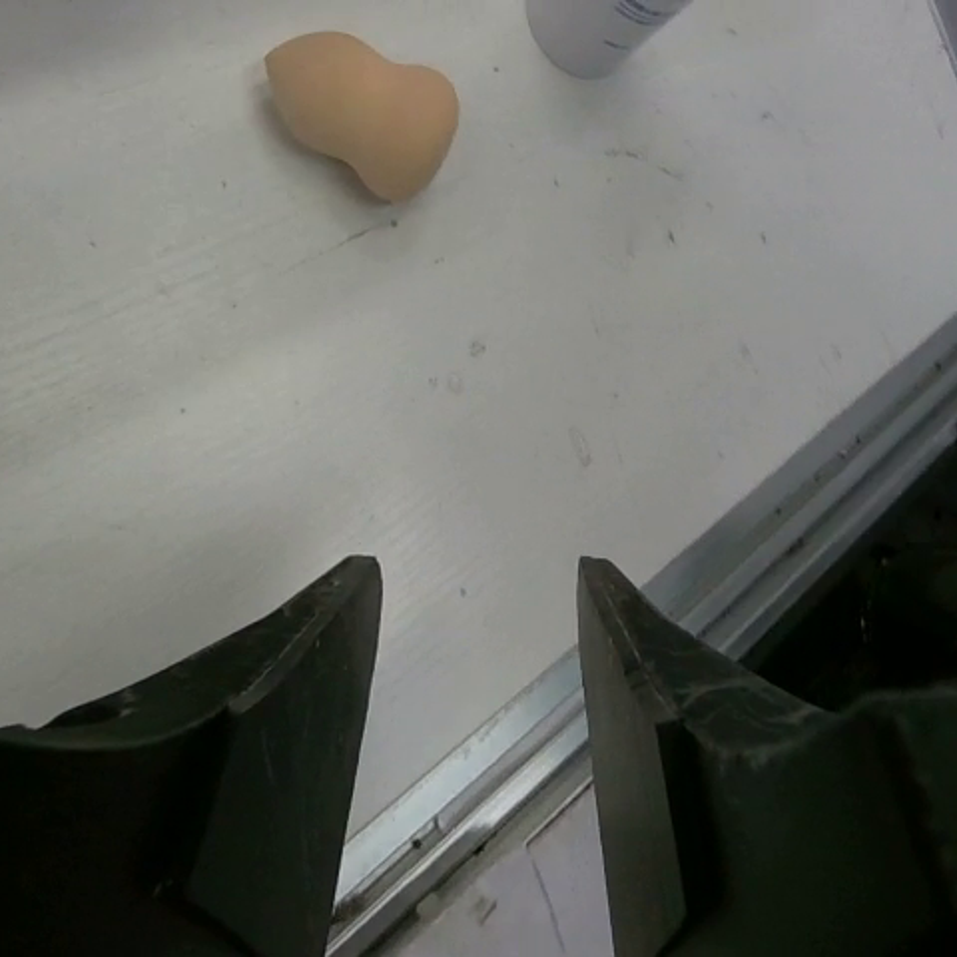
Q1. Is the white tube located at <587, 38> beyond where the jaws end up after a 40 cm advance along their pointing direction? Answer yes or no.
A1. no

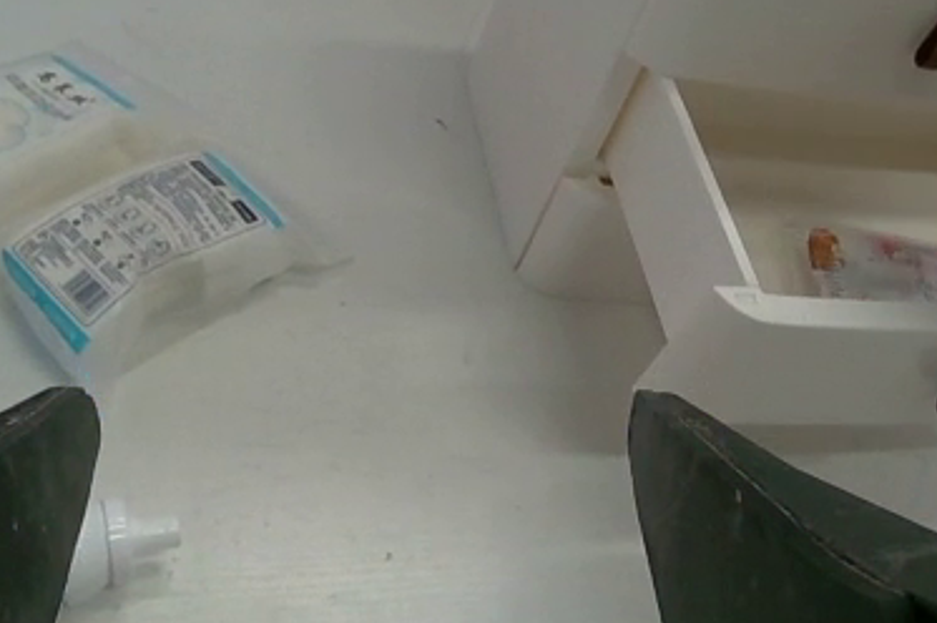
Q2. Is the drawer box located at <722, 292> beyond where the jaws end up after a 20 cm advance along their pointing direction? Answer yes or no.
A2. no

